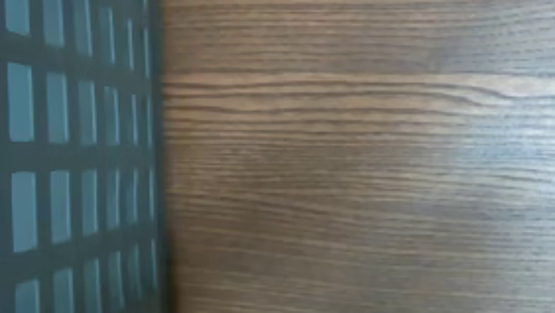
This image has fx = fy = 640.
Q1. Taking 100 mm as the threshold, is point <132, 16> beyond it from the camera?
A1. Yes

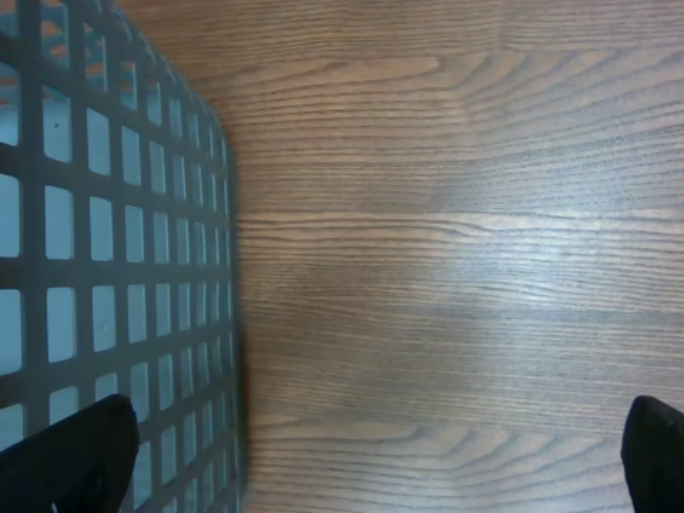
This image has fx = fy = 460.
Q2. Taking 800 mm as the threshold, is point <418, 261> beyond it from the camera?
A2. No

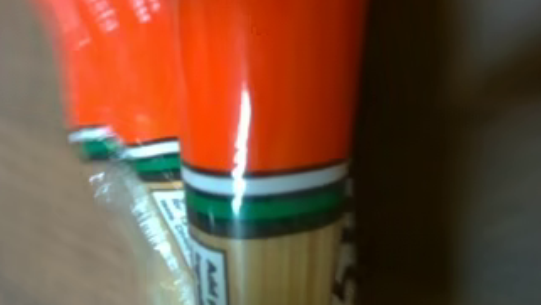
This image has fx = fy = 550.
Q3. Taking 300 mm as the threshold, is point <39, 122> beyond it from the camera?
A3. No

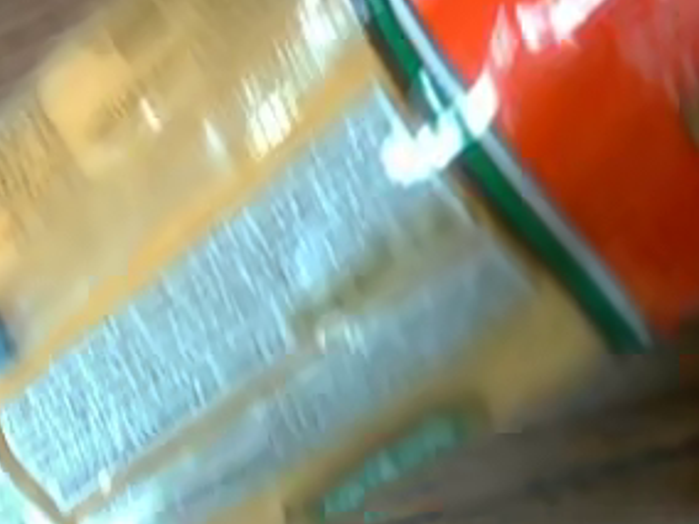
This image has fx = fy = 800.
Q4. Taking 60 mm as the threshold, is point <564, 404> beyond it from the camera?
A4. Yes

